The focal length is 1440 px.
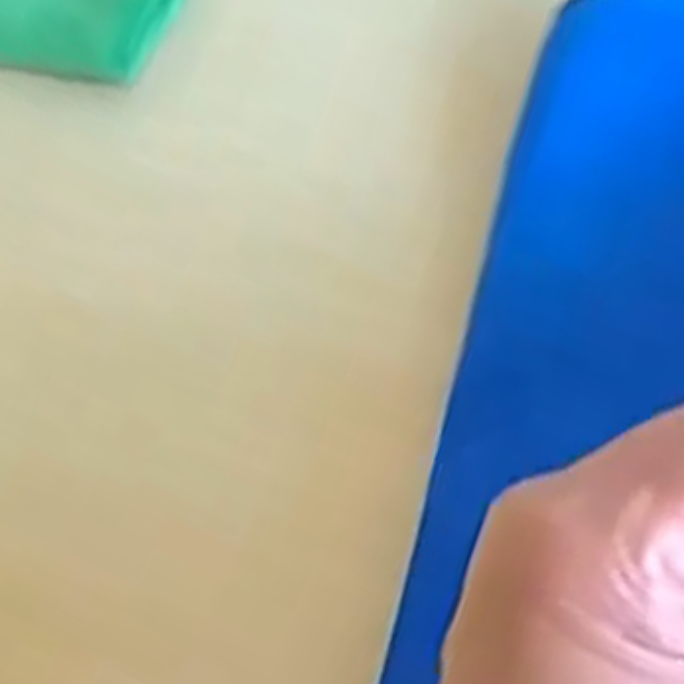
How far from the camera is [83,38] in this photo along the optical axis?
0.573 m

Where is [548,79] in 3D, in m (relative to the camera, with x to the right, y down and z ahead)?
(0.074, -0.094, 0.507)

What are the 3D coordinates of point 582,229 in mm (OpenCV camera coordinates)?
(79, -37, 470)

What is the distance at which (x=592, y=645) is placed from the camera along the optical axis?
0.788 ft

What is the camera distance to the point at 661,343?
0.450m

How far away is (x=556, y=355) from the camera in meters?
0.453

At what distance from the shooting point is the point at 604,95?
0.491 meters

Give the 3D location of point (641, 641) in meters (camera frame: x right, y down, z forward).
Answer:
(0.049, 0.049, 0.242)

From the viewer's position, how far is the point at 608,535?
24.4 cm

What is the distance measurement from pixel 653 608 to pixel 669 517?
0.015 m

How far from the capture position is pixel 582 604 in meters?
0.241

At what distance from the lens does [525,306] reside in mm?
462

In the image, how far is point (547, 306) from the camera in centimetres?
46.1
